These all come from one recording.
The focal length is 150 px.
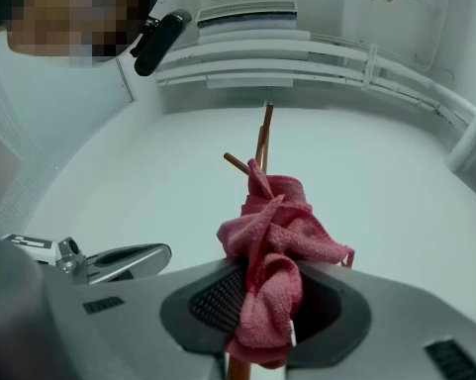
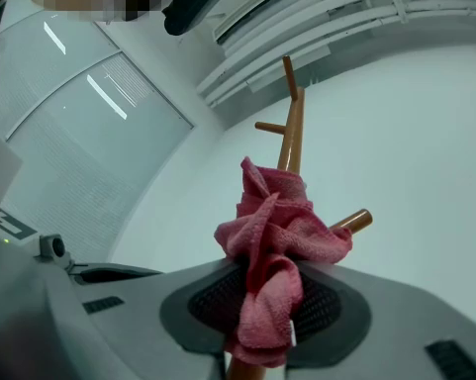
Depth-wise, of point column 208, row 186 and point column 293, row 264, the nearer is point column 293, row 264.
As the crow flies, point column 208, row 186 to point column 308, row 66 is 1.174 metres.
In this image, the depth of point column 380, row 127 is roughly 0.331 metres.
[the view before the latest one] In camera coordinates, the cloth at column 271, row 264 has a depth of 0.084 metres.
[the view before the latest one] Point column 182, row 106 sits 1.270 metres from the camera.
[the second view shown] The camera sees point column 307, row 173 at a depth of 0.456 metres.
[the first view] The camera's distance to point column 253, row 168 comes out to 0.119 metres.
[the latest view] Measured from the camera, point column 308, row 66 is 0.878 metres away.
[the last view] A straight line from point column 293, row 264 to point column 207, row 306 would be 0.056 metres long.
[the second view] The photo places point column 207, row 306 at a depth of 0.068 metres.
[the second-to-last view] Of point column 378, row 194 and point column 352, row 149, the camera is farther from point column 352, row 149.
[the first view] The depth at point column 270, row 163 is 0.670 metres.
